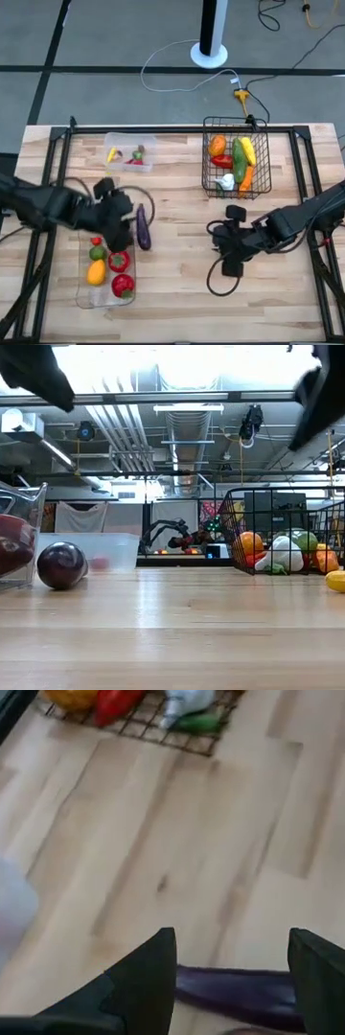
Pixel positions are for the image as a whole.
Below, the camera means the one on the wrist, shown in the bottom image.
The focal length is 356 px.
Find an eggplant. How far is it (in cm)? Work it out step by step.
Position in the image: (243, 992)
Edges: (239, 1020), (244, 970)
Size in the image = sqrt((244 - 239)^2 + (1020 - 970)^2) = 50 px
Real size ≈ 3.6 cm
Distance = focal length * real size / size in the image = 356 * 3.6 / 50 = 25.6 cm
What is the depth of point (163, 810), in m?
0.37
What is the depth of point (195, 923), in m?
0.32
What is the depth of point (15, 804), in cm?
40.4
